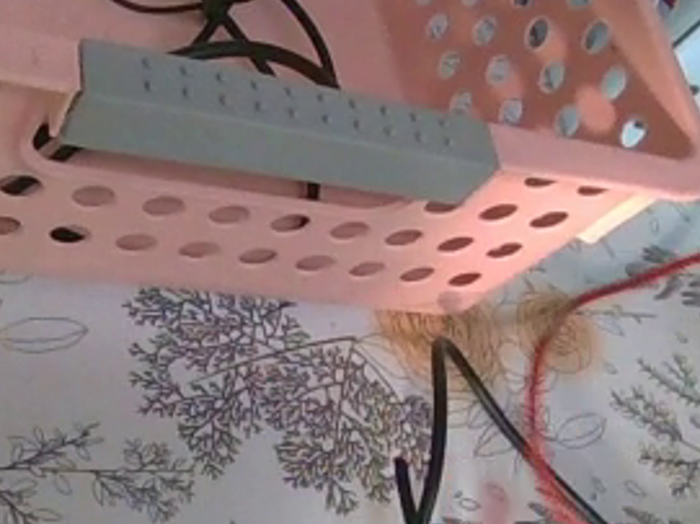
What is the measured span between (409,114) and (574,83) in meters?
0.092

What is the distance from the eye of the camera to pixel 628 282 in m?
0.329

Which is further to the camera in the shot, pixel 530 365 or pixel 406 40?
pixel 406 40

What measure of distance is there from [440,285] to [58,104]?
131mm

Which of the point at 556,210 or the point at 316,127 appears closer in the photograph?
the point at 316,127

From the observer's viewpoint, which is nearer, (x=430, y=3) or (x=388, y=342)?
(x=388, y=342)

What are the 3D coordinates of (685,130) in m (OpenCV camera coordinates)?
(0.072, -0.029, 0.230)

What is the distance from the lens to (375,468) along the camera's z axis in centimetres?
24.3

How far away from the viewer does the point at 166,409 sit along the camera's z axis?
0.725 feet

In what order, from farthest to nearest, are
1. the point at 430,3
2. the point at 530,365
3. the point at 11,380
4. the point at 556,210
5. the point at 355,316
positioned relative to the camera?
1. the point at 430,3
2. the point at 530,365
3. the point at 355,316
4. the point at 556,210
5. the point at 11,380

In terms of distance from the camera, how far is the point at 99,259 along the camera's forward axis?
0.706ft

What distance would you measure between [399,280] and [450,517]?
59 millimetres

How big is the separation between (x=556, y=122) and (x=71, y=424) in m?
0.141

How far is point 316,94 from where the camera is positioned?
17.1 cm

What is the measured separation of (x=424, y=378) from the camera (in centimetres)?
26.5

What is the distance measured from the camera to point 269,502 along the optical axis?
223 millimetres

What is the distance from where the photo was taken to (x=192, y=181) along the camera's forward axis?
0.632 feet

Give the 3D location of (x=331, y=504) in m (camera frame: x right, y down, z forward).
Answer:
(-0.004, 0.055, 0.231)

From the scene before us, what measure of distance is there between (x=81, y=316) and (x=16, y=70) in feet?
0.299

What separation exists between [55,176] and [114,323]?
53mm

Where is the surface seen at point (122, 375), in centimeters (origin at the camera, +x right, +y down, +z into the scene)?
(-5.1, 2.5, 22.0)

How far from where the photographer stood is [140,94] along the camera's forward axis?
15.1cm

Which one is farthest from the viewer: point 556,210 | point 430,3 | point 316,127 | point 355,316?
point 430,3
